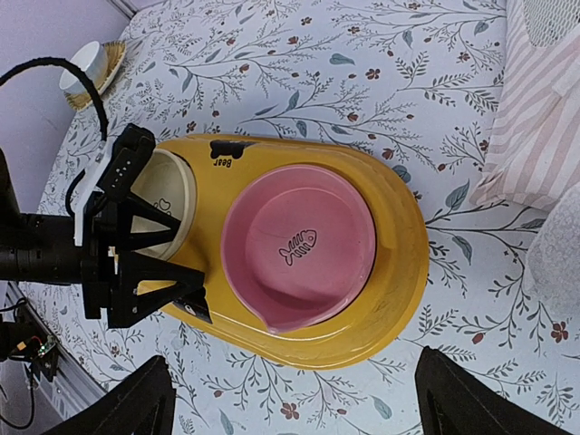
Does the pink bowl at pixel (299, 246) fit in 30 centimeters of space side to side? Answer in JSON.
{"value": true}
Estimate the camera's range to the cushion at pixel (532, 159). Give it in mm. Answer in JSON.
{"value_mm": 161}
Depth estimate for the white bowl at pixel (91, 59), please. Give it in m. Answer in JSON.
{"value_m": 0.444}
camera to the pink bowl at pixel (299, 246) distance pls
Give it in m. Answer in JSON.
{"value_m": 0.263}
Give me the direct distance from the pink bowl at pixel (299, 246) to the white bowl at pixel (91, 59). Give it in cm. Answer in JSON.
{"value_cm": 52.9}
